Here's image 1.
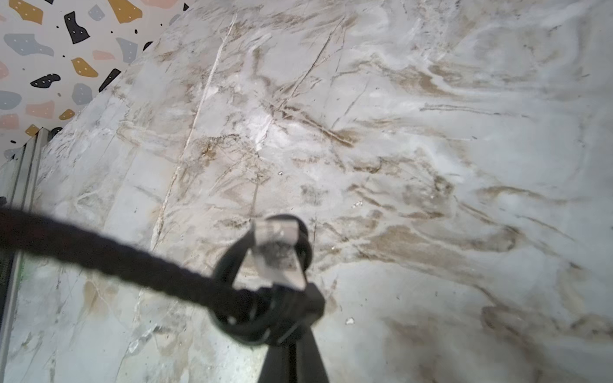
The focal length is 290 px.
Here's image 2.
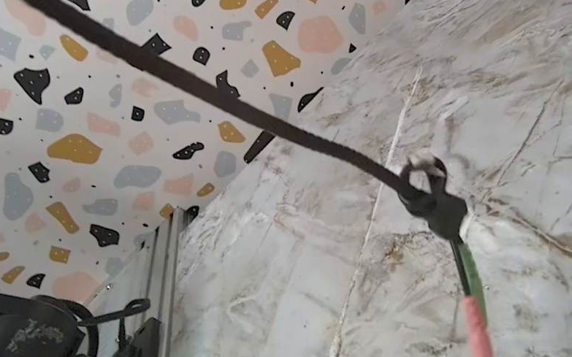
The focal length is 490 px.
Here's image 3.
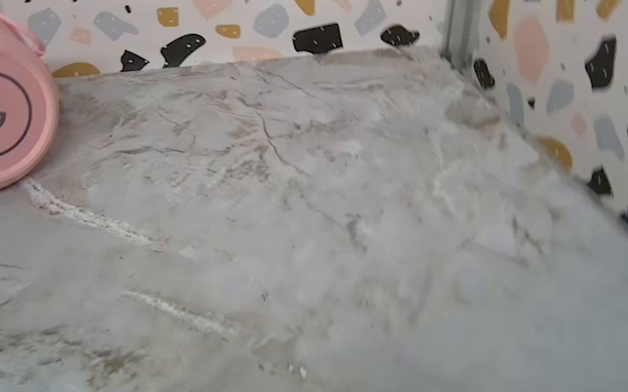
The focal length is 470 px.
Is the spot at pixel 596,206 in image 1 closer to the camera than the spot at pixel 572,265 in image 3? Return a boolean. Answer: True
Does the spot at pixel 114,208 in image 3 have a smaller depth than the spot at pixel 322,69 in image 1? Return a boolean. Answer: False
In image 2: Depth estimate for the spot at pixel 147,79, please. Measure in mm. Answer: Approx. 696 mm.
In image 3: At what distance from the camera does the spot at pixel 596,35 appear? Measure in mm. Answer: Approx. 368 mm.
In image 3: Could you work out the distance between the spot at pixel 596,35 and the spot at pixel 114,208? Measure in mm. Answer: Approx. 388 mm.
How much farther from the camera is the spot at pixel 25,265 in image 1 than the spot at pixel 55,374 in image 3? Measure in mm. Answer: 79 mm.
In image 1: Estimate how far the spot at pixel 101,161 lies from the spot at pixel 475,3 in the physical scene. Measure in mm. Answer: Approx. 405 mm.
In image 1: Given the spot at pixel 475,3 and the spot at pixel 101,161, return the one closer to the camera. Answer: The spot at pixel 475,3.
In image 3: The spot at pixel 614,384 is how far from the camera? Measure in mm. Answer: Approx. 218 mm.
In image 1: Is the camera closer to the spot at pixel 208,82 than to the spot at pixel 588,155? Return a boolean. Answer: False
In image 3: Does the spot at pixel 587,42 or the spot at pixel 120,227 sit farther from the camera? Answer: The spot at pixel 587,42.
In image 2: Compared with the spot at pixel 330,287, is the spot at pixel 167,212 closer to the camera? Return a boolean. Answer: False
